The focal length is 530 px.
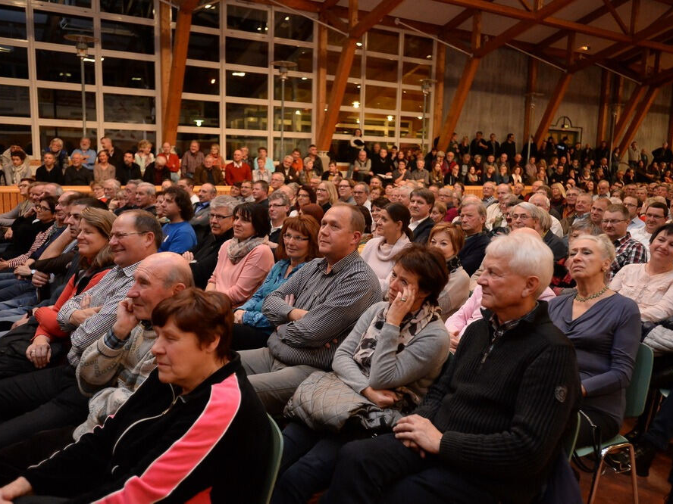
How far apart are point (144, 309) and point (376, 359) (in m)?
0.87

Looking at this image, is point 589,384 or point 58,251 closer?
point 589,384

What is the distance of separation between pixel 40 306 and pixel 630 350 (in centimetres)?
333

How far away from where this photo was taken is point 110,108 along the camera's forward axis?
10958 millimetres

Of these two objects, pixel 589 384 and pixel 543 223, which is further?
pixel 543 223

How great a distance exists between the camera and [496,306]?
5.42 feet

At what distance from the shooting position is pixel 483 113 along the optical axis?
15574 millimetres

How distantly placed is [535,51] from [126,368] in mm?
16198

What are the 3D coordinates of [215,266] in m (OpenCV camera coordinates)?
(-0.87, 0.10, 3.83)

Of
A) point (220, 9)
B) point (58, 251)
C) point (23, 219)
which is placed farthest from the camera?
point (220, 9)

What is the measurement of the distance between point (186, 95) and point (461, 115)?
25.5 ft

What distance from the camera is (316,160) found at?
11517mm

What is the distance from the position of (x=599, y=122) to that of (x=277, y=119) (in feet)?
36.7

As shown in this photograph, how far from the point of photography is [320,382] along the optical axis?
206 centimetres

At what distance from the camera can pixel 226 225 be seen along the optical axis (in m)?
3.87

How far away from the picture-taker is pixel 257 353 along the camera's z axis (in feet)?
8.37

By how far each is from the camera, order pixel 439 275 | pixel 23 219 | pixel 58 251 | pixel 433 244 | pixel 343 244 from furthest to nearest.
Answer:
1. pixel 23 219
2. pixel 58 251
3. pixel 433 244
4. pixel 343 244
5. pixel 439 275

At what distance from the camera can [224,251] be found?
3604mm

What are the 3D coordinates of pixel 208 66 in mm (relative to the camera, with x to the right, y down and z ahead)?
(-2818, -4106, 11773)

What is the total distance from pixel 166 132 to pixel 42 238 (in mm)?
7052

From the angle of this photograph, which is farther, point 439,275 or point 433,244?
point 433,244

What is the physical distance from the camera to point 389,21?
13.4 m

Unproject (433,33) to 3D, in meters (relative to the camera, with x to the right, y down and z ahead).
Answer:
(2.54, -5.74, 13.98)
